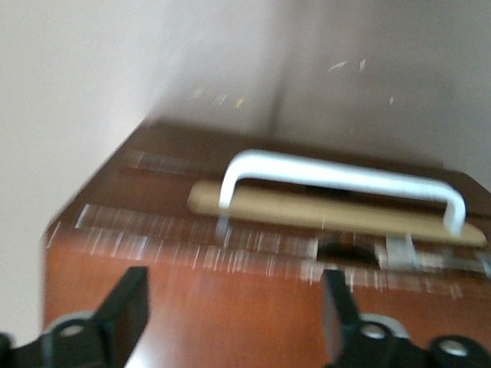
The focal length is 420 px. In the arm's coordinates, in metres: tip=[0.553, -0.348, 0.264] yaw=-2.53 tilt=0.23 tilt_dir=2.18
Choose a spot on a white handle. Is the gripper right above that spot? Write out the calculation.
White handle: at (252, 162)
Where the gripper would land: (245, 172)
Error right in the picture ≈ 0.005 m
Error up in the picture ≈ 0.005 m
Picture right, in the arm's axes = (cos(yaw), sin(yaw)) = (cos(-2.53), sin(-2.53)) = (-0.819, -0.574)
Picture up, in the arm's axes = (-sin(yaw), cos(yaw)) = (0.574, -0.819)
Move = error right × picture right + error up × picture up = 0.005 × (-0.819, -0.574) + 0.005 × (0.574, -0.819) = (-0.001, -0.007) m
New position = tip + move = (0.553, -0.348) + (-0.001, -0.007) = (0.552, -0.355) m
Length of the move = √((-0.001)² + (-0.007)²) = 0.007 m
Lined up (within 0.02 m)? 0.007 < 0.02, so yes
